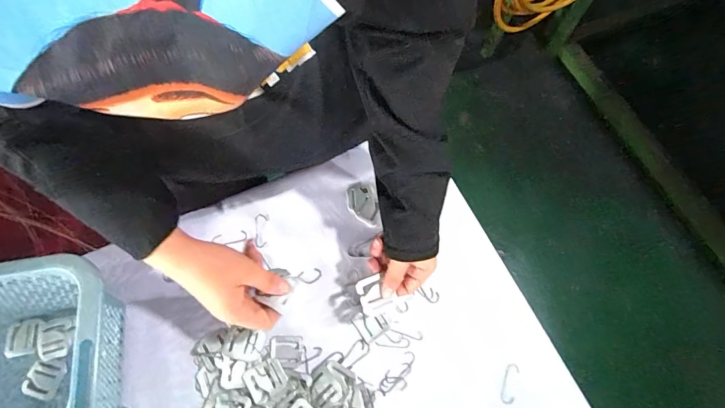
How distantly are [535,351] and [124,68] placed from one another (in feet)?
1.59

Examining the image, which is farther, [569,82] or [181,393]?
[569,82]

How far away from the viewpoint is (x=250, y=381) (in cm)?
42.6

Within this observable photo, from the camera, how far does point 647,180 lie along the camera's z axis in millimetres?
1320

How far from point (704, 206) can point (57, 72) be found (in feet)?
5.43

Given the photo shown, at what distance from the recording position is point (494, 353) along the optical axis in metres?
0.46

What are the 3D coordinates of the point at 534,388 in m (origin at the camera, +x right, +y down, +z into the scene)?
(0.199, 0.214, 0.442)

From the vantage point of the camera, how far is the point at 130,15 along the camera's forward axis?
17.0 cm

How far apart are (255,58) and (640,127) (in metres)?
1.50

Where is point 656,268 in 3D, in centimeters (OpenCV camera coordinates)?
(100.8, 22.3, 130.9)

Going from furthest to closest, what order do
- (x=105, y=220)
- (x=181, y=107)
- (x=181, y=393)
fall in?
1. (x=181, y=393)
2. (x=105, y=220)
3. (x=181, y=107)

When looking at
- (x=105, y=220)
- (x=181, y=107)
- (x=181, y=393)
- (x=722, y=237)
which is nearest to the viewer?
(x=181, y=107)

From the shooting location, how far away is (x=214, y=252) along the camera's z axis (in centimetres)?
33.5

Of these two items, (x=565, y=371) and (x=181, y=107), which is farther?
(x=565, y=371)

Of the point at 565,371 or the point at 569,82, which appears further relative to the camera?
the point at 569,82

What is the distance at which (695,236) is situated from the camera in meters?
1.26

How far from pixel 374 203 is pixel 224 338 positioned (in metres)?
0.25

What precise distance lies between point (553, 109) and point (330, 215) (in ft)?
3.95

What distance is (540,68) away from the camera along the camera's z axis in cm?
139.9

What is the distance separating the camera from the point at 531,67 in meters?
1.41

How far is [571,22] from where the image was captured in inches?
53.87

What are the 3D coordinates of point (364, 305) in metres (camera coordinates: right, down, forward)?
(0.002, 0.108, 0.406)

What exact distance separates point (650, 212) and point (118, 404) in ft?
5.08
